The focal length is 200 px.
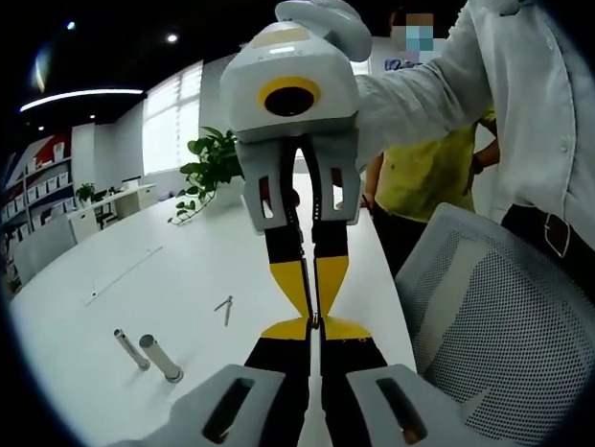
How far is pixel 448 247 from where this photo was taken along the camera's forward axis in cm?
22.7

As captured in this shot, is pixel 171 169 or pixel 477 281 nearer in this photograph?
pixel 477 281

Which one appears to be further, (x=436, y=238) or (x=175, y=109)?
(x=175, y=109)

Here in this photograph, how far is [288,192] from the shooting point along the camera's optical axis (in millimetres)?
135

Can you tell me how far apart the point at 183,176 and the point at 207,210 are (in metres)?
2.62

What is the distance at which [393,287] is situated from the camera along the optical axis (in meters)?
0.30

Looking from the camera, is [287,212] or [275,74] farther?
[287,212]

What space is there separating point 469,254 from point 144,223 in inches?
40.01

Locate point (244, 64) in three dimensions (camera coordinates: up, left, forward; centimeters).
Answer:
(6.4, 2.3, 6.1)

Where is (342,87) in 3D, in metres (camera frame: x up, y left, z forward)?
(0.062, -0.019, 0.076)

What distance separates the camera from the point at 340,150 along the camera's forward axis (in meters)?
0.12

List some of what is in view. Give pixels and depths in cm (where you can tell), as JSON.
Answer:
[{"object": "grey mesh chair", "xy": [500, 311]}, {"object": "spare cotter pin", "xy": [228, 304], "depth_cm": 28.2}]

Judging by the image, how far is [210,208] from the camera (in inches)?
32.85

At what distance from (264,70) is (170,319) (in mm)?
323

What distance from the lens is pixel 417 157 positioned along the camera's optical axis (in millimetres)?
505

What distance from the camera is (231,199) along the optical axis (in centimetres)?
80.9

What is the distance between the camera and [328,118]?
0.332 ft

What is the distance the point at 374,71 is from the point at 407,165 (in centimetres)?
214.0
